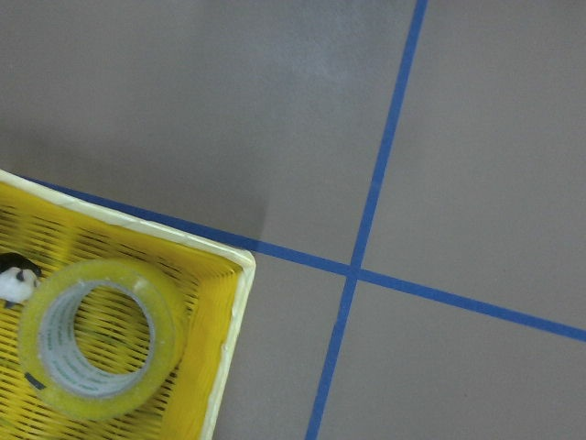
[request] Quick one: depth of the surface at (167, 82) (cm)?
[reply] Roughly 37.5 cm.
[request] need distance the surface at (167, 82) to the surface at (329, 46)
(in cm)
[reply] Roughly 15.0 cm.
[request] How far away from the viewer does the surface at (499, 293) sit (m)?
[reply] Roughly 0.390 m.
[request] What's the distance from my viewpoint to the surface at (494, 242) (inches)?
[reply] Roughly 15.4 in.
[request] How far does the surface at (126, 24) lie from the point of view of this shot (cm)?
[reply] Roughly 37.4 cm.
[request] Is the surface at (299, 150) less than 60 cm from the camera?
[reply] Yes.
